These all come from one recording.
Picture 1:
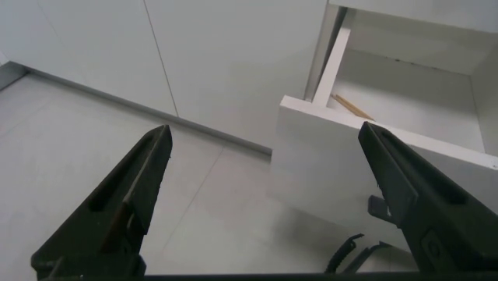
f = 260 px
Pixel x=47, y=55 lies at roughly 87.2cm from the camera.
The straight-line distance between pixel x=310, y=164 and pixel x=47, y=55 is 98.2cm.
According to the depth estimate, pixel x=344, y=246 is 54.7cm from the camera.
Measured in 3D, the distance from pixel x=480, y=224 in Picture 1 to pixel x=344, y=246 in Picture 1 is 53.9cm.
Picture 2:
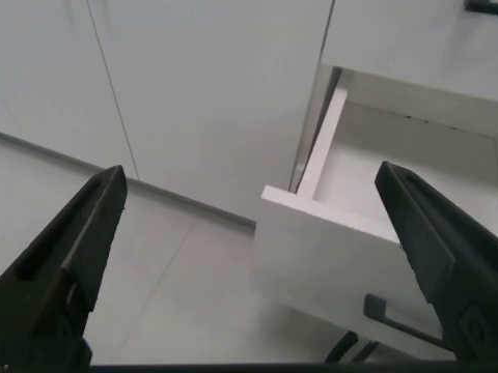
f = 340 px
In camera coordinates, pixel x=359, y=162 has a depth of 60.7cm.
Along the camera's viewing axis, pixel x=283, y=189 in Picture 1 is 38.4cm out.
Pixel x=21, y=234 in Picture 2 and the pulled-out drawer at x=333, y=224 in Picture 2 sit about 86.9cm from each other.
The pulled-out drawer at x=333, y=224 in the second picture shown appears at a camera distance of 31.9cm.
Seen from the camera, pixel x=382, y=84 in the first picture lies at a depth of 55.7cm.
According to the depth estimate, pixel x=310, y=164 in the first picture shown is 31.8cm from the camera.
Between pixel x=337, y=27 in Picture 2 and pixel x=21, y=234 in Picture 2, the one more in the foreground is pixel x=337, y=27 in Picture 2.
